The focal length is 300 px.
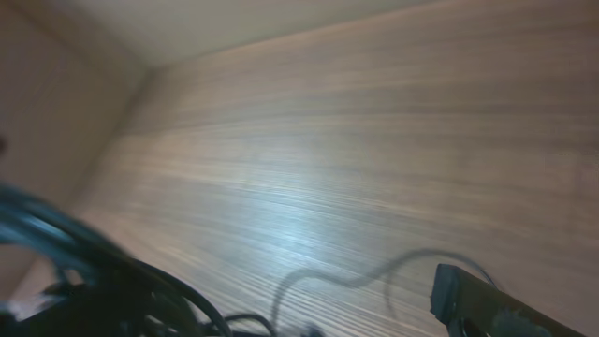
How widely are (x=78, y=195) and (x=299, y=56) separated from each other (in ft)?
2.452

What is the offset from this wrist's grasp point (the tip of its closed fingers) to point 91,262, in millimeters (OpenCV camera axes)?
(-71, -2, 9)

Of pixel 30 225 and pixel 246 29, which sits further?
pixel 246 29

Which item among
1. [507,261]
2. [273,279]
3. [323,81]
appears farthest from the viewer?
[323,81]

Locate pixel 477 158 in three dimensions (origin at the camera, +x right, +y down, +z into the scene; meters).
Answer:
(0.216, -0.011, 0.358)

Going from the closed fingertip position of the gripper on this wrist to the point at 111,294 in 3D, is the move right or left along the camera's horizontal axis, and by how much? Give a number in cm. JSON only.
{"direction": "left", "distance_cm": 4.6}

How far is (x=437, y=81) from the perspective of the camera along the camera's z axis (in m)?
0.436

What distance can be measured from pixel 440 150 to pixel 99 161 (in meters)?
0.935

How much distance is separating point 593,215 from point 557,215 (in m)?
0.026

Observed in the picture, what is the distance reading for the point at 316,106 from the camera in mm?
540

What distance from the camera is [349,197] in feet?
1.382

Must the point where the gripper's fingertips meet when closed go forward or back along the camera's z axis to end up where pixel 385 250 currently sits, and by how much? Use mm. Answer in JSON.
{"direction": "forward", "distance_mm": 269}

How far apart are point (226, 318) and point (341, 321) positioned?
0.174m

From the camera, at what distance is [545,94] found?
35.4 centimetres

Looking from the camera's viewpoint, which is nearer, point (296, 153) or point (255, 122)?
point (296, 153)

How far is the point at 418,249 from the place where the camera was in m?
0.345

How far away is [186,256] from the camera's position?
52.8 cm

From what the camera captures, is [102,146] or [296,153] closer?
[296,153]

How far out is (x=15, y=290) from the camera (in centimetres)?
79.0

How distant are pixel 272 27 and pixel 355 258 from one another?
568 mm

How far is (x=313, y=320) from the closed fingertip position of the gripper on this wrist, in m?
0.312

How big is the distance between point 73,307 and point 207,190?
0.534m

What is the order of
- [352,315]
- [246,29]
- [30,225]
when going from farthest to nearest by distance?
[246,29]
[352,315]
[30,225]

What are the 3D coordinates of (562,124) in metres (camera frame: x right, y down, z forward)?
(0.292, -0.048, 0.329)

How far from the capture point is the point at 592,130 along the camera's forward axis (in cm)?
31.3

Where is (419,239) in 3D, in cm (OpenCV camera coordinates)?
(14.3, 8.2, 34.9)

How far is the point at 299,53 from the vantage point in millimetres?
642
